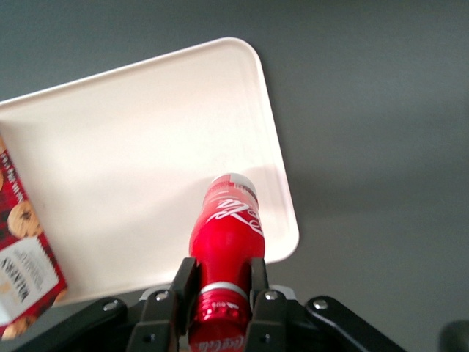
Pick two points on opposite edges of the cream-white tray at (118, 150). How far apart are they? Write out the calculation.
Physical size: about 29.9 cm
Edge pixels: (36, 210), (278, 141)
Size in pixels = sqrt((278 - 36)^2 + (210 - 141)^2) = 252 px
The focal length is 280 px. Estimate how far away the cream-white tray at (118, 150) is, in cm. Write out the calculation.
Distance from the camera = focal length * physical size / size in pixels = 280 * 29.9 / 252 = 33.2 cm
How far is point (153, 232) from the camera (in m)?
0.34
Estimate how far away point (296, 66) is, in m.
0.29
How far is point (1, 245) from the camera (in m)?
0.29
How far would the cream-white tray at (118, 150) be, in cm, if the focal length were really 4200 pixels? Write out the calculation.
Distance from the camera = focal length * physical size / size in pixels = 4200 * 29.9 / 252 = 498.3 cm
